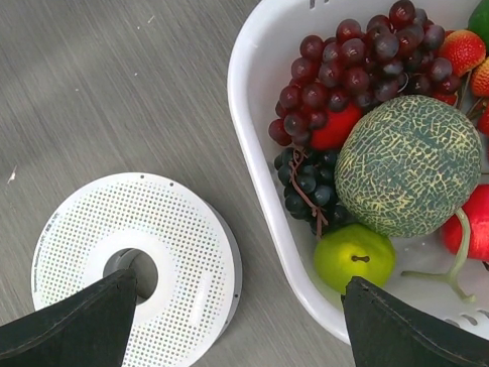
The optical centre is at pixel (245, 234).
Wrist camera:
What translation, in metres, carries the fingertip point onto the netted green melon? Express it along the camera axes: x right, y down, z forward.
Answer:
(0.125, -0.070, 0.145)
From the spot where the gripper fingertips meet, where is the white perforated spool? I want three numbers in metres, along the camera axes x right, y down, z forward.
Answer:
(-0.163, -0.007, 0.228)
